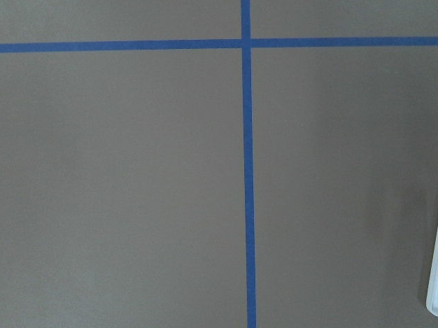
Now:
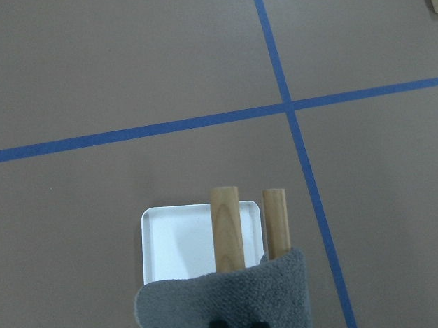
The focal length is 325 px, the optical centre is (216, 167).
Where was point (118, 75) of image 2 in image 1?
out of view
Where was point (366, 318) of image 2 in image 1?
out of view
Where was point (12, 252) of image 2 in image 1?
[364, 112]
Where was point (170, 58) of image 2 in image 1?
out of view
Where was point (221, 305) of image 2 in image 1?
out of view
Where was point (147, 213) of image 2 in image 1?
out of view
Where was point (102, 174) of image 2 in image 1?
[432, 69]
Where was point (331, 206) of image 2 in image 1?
out of view
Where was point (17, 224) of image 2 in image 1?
[370, 94]
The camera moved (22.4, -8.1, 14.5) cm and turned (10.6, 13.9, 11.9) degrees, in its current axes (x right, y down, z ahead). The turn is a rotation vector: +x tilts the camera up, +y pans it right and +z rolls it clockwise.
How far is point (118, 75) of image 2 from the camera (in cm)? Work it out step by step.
In image 1: out of view, so can't triangulate
Depth: about 30.0 cm
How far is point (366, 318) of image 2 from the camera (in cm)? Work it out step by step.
In image 1: out of view, so can't triangulate
Depth: about 31.5 cm
